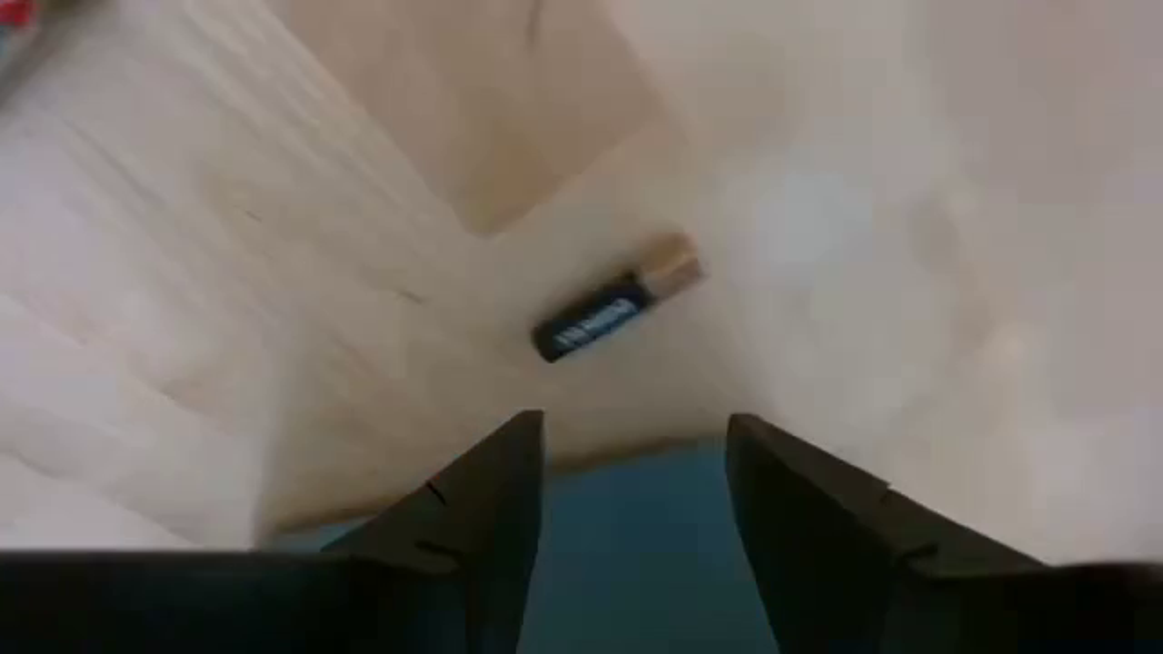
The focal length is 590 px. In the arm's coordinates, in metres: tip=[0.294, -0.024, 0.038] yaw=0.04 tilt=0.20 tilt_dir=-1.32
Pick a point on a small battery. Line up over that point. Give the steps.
Small battery: pixel (667, 269)
Spot straight below the gripper: (623, 321)
Error right in the picture ≈ 0.010 m
Error up in the picture ≈ 0.013 m
Picture right, in the arm's axes = (cos(yaw), sin(yaw)) = (cos(0.04), sin(0.04)) = (0.999, 0.040)
Picture up, in the arm's axes = (-sin(yaw), cos(yaw)) = (-0.040, 0.999)
Move = error right × picture right + error up × picture up = 0.010 × (0.999, 0.040) + 0.013 × (-0.040, 0.999) = (0.009, 0.013) m
Goal = tip + move = (0.294, -0.024) + (0.009, 0.013) = (0.303, -0.011) m
Length of the move = √(0.009² + 0.013²) = 0.016 m
Already lined up (within 0.02 m)? 0.016 < 0.02, so yes
